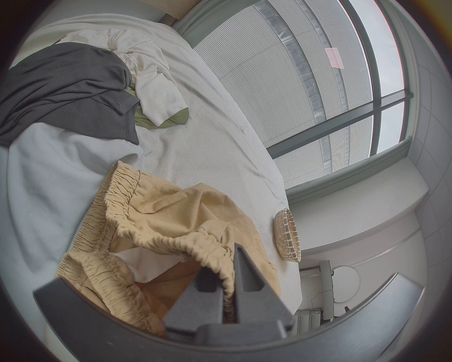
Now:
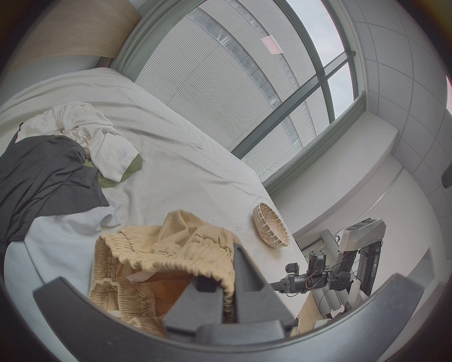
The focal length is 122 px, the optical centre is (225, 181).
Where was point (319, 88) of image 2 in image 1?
[370, 116]
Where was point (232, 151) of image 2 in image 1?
[267, 149]
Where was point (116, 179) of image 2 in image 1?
[156, 121]
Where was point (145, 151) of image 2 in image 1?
[193, 110]
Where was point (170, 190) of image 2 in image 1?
[209, 158]
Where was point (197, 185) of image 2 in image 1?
[234, 166]
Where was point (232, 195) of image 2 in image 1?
[261, 190]
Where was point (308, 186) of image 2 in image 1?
[328, 211]
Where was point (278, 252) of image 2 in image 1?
[285, 266]
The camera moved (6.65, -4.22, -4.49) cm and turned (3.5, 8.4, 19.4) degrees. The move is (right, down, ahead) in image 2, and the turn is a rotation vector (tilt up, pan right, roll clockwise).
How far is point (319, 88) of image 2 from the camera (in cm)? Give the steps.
In image 1: (370, 116)
Lens distortion: too large to triangulate
Estimated depth ≈ 106.2 cm
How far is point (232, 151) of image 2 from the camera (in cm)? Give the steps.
In image 1: (267, 149)
Lens distortion: small
With the camera's turn undone = (267, 149) rotated by (-3.5, -8.4, -19.4) degrees = (237, 149)
Shift in x = 237 - 232 = 5 px, too small to triangulate
Estimated depth ≈ 155.7 cm
